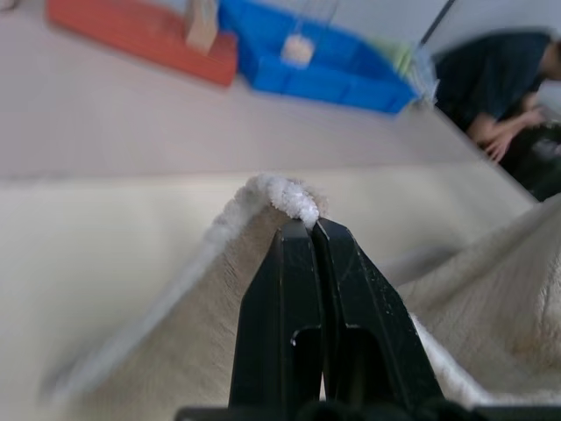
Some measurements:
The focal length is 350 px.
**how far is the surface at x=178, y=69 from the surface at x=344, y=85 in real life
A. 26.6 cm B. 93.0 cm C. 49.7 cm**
A

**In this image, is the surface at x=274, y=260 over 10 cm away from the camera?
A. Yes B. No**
B

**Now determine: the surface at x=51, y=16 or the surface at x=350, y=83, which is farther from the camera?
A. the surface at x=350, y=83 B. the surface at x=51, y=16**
A

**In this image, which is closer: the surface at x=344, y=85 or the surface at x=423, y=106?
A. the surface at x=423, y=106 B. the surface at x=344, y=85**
B

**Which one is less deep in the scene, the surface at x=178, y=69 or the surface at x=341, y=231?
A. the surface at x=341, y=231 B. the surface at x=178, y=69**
A

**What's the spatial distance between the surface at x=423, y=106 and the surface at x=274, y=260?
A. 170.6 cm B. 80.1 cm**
B

